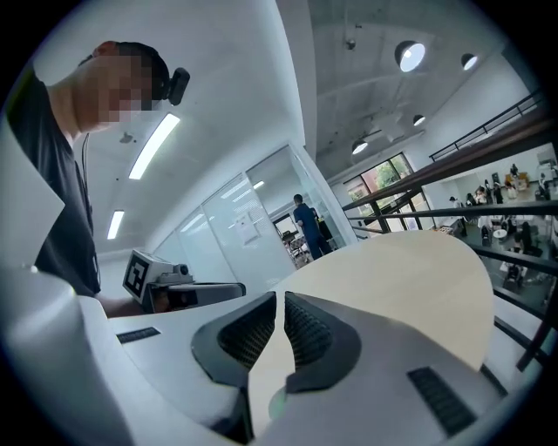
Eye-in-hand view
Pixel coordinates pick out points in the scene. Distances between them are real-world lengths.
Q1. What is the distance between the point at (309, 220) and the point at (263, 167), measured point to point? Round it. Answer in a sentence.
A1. They're about 4 feet apart.

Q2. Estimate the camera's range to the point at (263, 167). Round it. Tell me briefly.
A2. 7 feet or so.

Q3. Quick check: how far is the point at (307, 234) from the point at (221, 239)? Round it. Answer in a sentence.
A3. I get 5 feet.

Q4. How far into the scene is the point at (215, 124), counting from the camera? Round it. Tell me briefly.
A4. 7 feet, roughly.

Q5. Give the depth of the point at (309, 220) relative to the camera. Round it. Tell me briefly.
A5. Roughly 7 feet.

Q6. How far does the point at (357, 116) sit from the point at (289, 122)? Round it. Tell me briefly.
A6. Just about 10 feet.

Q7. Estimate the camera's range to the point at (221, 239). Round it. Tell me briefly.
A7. 7 feet or so.

